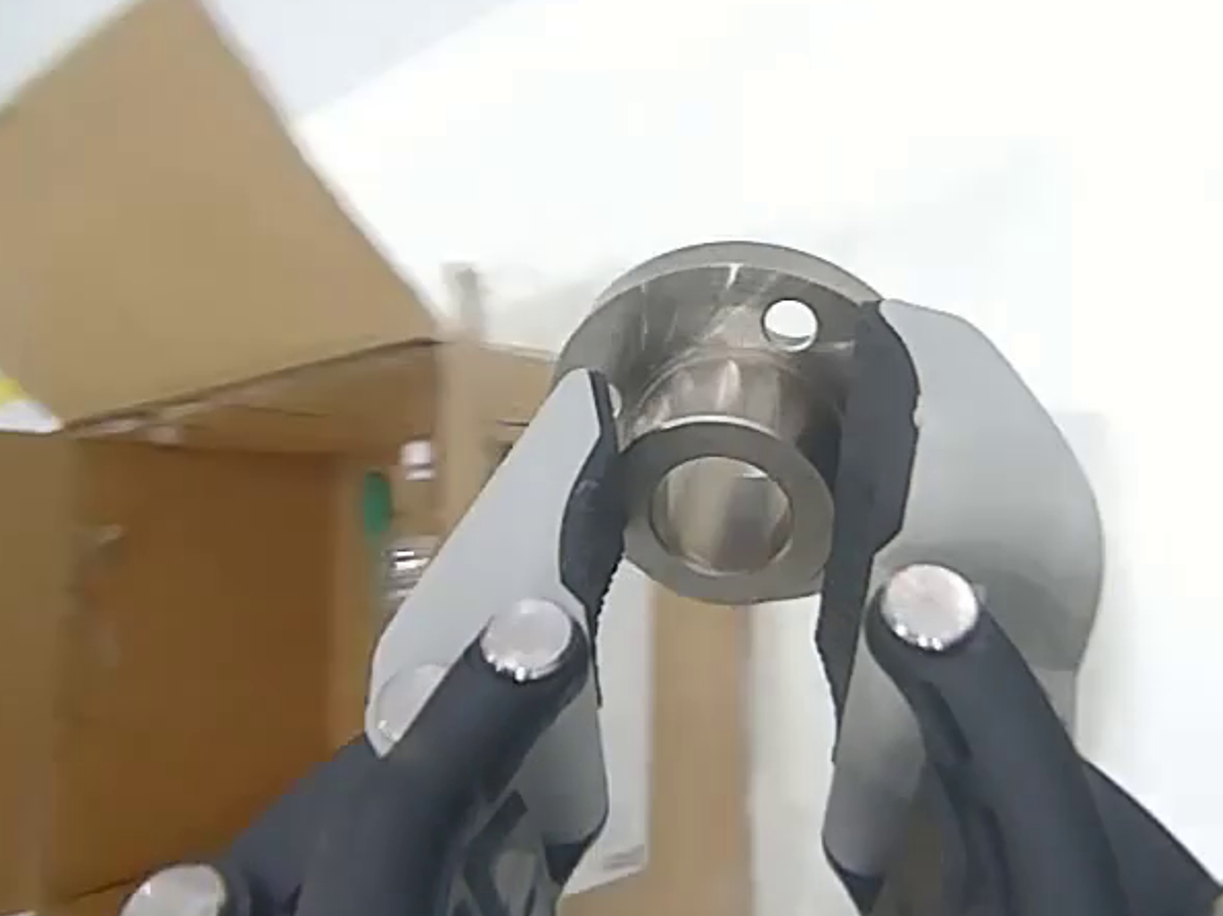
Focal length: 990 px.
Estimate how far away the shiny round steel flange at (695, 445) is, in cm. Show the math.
Physical size: about 4.5 cm
Endpoints: (670, 588), (732, 244)
Size in pixels = sqrt((732 - 670)^2 + (588 - 244)^2) = 350 px
Distance from the camera = focal length * physical size / size in pixels = 990 * 4.5 / 350 = 12.7 cm
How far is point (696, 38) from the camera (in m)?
0.466
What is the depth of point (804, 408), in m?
0.120
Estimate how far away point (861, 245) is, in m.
0.405
